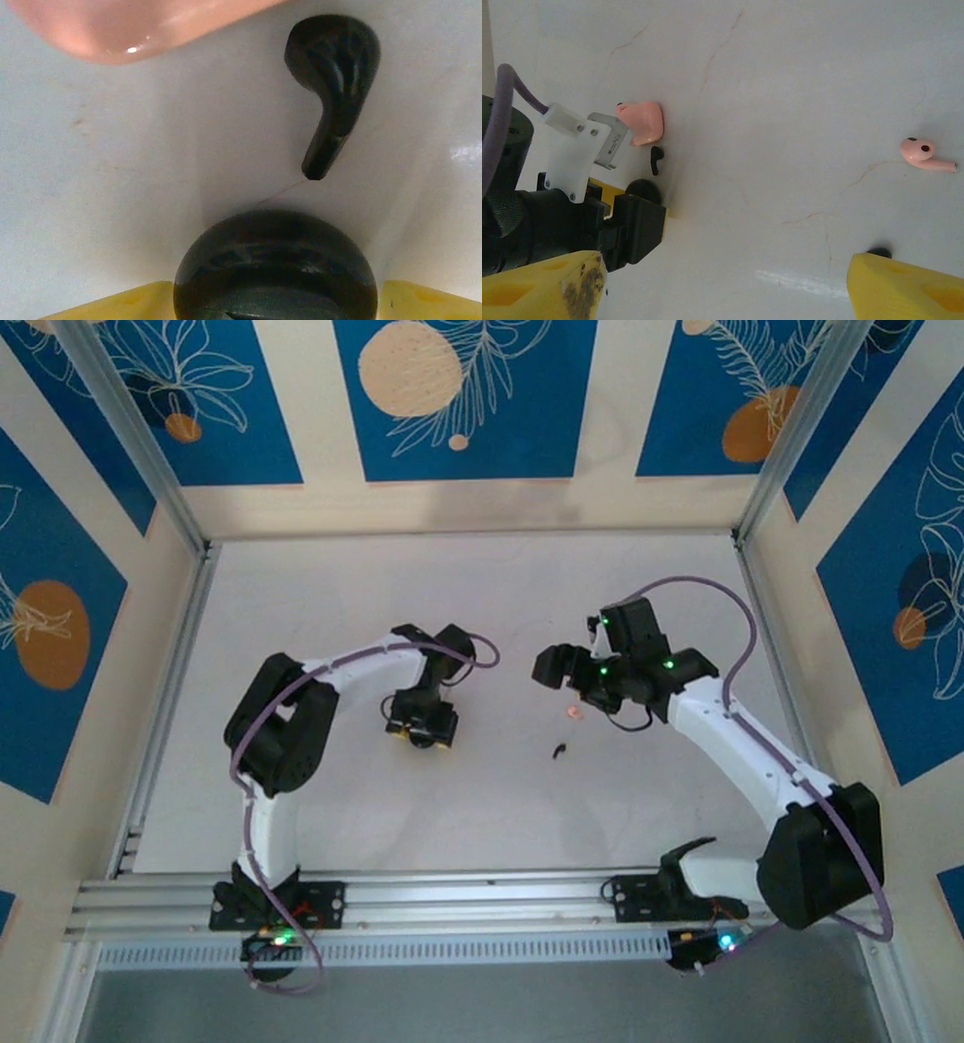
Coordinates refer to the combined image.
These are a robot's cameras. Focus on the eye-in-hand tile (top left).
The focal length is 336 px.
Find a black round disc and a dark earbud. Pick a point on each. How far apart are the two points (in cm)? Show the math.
Black round disc: at (275, 288), depth: about 6.9 cm
Dark earbud: at (332, 81), depth: about 5.5 cm
Offset in the image plane: about 4.0 cm
Depth offset = 6.9 - 5.5 = 1.4 cm
Straight-line distance = sqrt(offset in the image plane^2 + depth offset^2) = sqrt(4.0^2 + 1.4^2) = 4.2 cm
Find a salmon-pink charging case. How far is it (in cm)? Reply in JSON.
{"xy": [128, 13], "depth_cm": 4.5}
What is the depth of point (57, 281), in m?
0.10
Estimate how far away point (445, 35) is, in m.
0.06
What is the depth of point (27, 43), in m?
0.07
